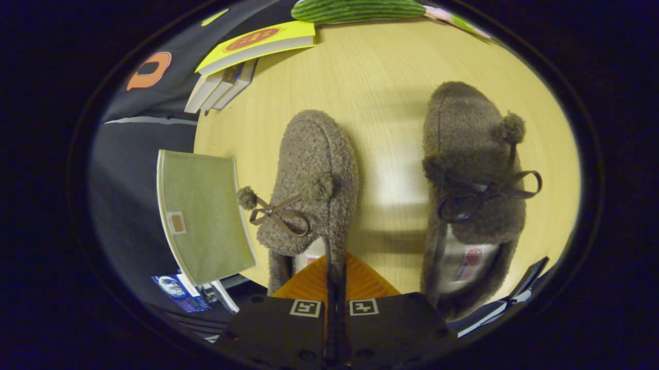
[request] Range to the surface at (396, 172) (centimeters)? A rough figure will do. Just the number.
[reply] 16
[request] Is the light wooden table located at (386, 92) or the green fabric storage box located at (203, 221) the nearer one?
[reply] light wooden table
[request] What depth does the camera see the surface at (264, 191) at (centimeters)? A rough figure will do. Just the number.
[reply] 26
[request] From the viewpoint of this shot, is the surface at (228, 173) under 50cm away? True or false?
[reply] true
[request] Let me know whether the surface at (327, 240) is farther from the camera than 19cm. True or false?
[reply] false
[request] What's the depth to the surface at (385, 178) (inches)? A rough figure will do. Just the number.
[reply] 7
